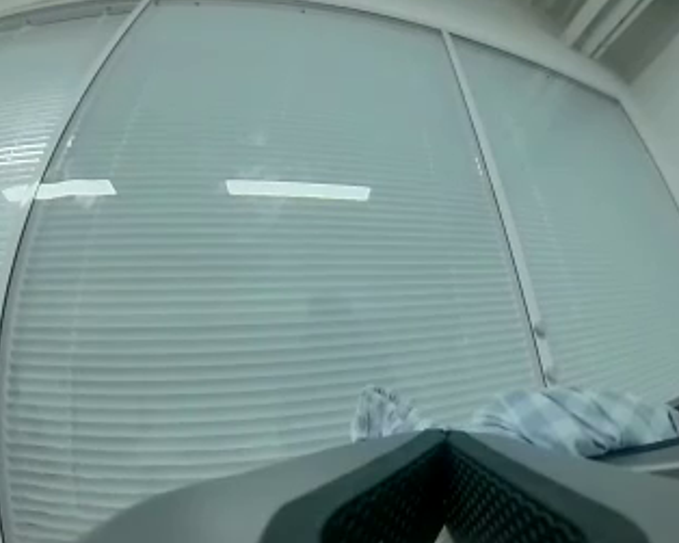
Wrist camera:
What's the distance to the spot at column 297, row 46 from the camera position?
A) 36.2 in B) 75.4 in
Answer: A
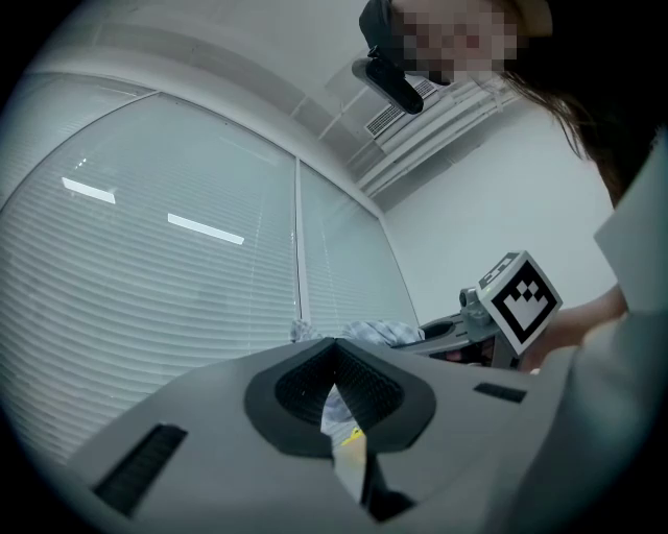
What's the distance to the spot at column 331, row 312 from the camera position?
A) 23.7 in B) 16.8 in C) 12.0 in
Answer: A
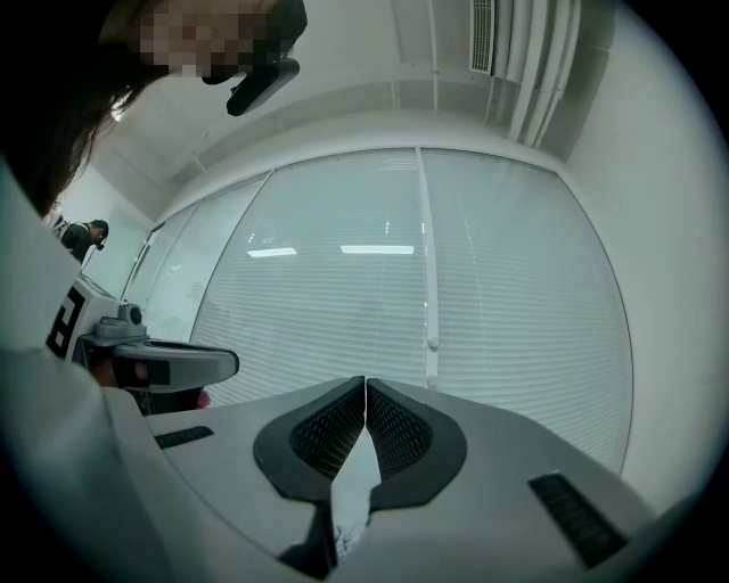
What's the distance to the spot at column 461, row 377 from the camera position?
A) 23.6 in B) 16.4 in C) 11.4 in D) 7.9 in
Answer: B
